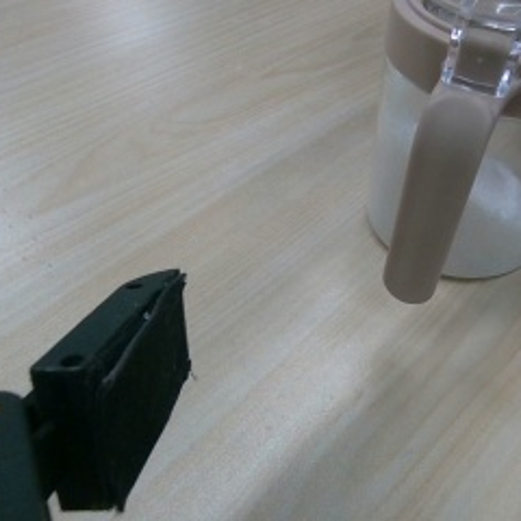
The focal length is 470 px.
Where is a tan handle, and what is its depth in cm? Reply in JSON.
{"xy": [461, 113], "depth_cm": 11.3}
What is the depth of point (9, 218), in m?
0.204
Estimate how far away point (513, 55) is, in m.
0.111
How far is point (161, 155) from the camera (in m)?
0.238
